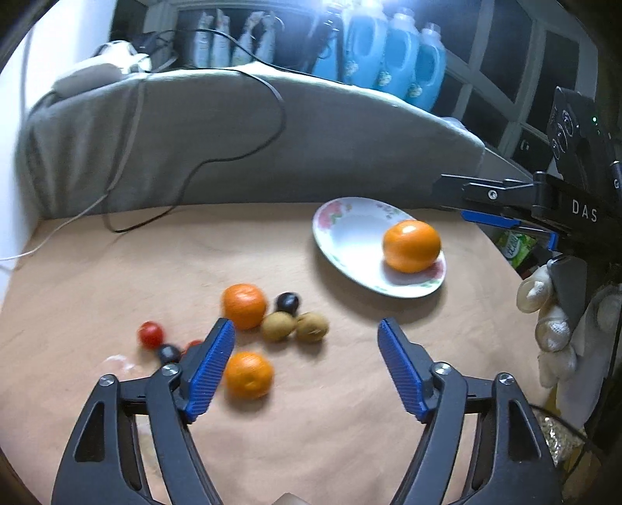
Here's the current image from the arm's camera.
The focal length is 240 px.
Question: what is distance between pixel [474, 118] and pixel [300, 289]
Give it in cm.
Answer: 171 cm

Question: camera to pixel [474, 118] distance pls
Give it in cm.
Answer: 110 cm

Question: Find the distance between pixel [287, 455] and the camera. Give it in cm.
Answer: 13 cm

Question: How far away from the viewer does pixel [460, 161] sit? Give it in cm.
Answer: 37 cm

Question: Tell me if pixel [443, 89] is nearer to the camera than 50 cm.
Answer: no

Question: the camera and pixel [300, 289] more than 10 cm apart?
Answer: yes

